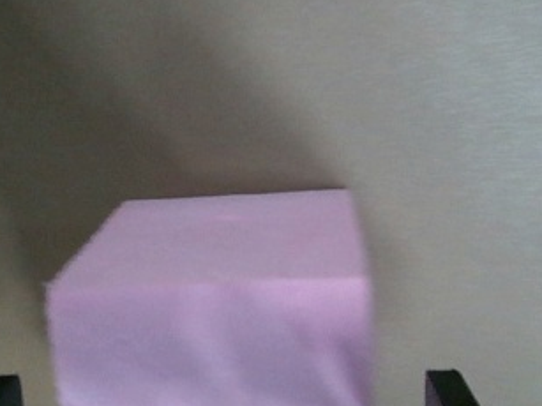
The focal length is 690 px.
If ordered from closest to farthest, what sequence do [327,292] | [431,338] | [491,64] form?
1. [327,292]
2. [491,64]
3. [431,338]

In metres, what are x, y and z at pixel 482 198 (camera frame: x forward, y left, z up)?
(0.185, -0.057, 0.001)

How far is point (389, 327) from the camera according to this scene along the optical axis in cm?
19.7

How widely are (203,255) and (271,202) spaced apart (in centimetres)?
3.8

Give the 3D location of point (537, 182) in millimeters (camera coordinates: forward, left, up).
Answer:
(184, -72, 6)

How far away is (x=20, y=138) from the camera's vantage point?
18.3cm

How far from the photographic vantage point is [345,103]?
0.586ft

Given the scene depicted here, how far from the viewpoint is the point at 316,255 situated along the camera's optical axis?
0.141m

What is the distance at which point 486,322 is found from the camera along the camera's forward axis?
0.641 ft

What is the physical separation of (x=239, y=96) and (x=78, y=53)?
43 mm

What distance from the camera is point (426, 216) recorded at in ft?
0.614

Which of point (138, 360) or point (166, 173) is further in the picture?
point (166, 173)

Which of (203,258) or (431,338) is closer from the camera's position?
(203,258)

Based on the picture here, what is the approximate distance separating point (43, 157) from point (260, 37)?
0.067m

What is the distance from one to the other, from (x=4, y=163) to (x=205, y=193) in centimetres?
5.5

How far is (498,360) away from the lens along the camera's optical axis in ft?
0.652

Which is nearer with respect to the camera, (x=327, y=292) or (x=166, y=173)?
(x=327, y=292)

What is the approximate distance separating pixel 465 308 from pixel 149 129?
0.329ft

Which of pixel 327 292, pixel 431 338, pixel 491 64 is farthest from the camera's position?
pixel 431 338

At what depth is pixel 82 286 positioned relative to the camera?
132 millimetres

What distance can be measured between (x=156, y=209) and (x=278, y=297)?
0.201 feet

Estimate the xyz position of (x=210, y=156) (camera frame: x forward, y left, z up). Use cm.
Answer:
(18.4, 1.6, 1.3)

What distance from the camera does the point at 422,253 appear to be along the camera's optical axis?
0.190 meters
